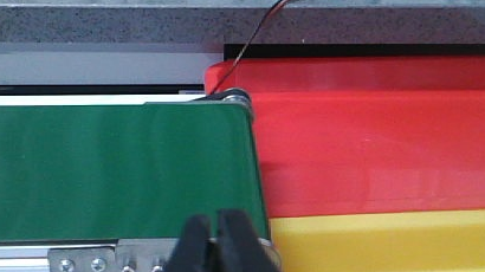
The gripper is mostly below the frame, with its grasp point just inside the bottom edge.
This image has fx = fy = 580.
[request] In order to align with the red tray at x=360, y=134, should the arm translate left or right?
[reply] Right
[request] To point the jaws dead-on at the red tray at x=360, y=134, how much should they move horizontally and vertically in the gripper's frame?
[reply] Right: 12.8 cm, down: 14.2 cm
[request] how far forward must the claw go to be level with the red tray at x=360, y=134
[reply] About 38.3 cm
